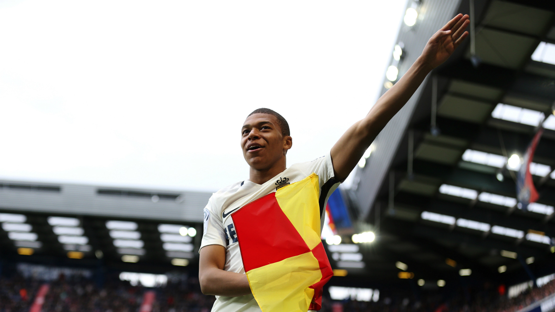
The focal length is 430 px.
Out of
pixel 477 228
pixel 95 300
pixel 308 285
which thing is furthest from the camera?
pixel 95 300

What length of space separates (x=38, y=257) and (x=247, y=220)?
39.2 metres

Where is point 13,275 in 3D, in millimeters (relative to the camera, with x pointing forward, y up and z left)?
(34625, -9751, 21478)

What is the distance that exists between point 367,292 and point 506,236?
13978mm

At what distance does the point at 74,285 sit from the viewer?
3391 centimetres

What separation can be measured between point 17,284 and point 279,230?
38.6m

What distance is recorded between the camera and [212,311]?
2062mm

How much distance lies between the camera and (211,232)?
2135 millimetres

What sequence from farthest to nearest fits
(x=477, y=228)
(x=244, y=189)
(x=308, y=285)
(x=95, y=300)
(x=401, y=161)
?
(x=95, y=300) → (x=477, y=228) → (x=401, y=161) → (x=244, y=189) → (x=308, y=285)

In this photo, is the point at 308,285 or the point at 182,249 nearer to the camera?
the point at 308,285

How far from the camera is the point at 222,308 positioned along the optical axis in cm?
200

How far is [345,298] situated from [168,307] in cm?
1401

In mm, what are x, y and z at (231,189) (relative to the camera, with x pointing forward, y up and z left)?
(2271, -180, 246)

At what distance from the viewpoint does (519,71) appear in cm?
1331

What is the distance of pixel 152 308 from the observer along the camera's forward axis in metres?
32.4

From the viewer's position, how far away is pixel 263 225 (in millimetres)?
1963

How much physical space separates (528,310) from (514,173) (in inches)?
269

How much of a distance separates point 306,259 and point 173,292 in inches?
1376

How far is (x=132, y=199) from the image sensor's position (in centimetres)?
2683

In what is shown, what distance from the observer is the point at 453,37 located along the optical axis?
77.9 inches

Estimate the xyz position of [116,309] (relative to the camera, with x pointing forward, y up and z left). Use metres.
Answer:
(31.17, -11.25, 11.81)

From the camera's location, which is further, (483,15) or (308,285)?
(483,15)

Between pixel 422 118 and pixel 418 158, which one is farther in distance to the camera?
pixel 418 158
